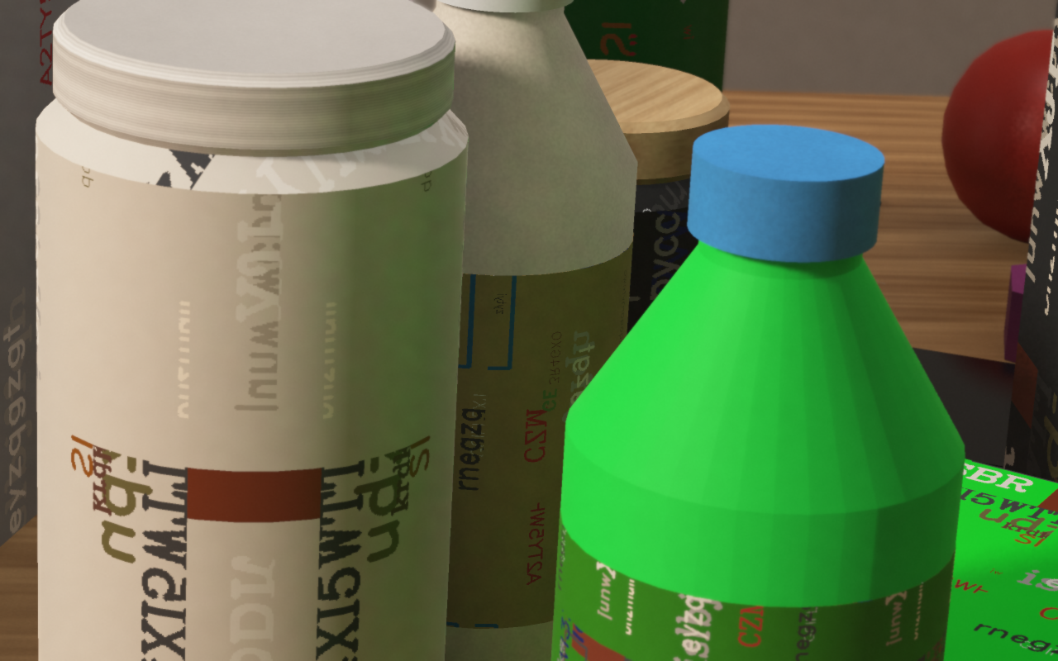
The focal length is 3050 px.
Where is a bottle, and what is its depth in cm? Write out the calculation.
Position in the image: (763, 437)
Edges: (586, 388), (945, 409)
Apparent size = sqrt((945 - 586)^2 + (409 - 388)^2) = 360 px
Actual size: about 5.7 cm
Distance = focal length * actual size / apparent size = 3050 * 5.7 / 360 = 48.3 cm
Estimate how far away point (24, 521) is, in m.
0.70
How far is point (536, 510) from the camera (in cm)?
62.7
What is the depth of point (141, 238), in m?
0.53
